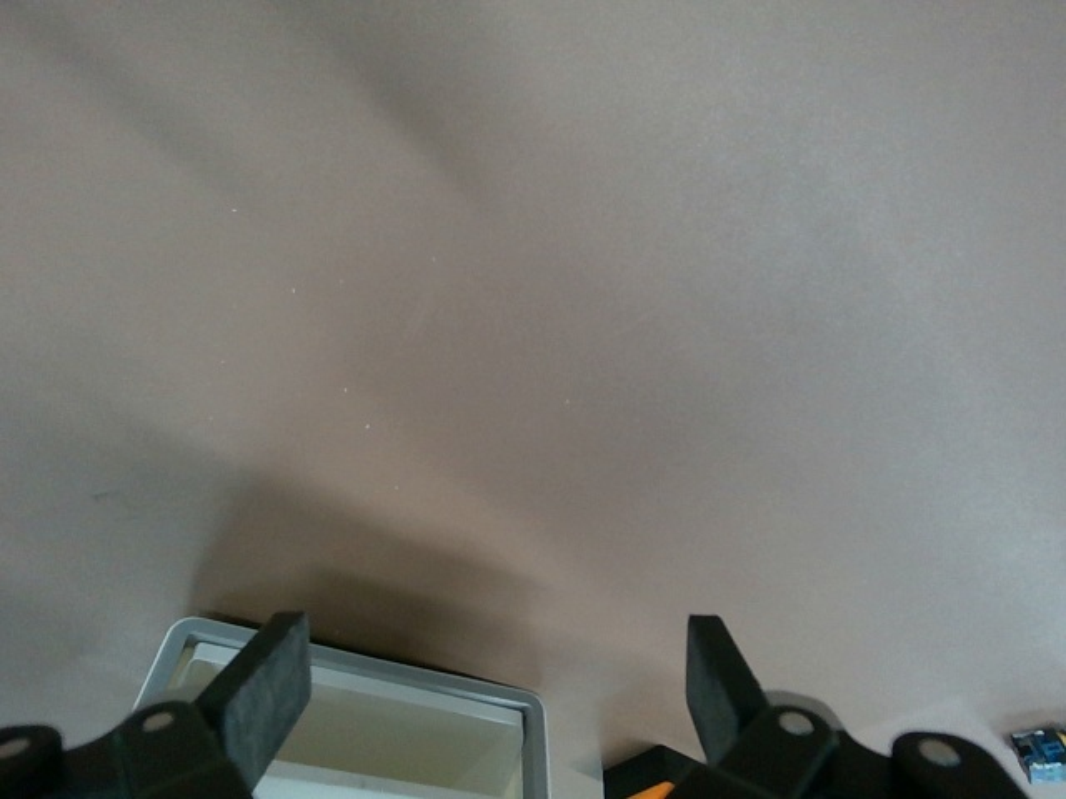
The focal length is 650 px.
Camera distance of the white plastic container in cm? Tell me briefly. It's about 50.7 centimetres away.
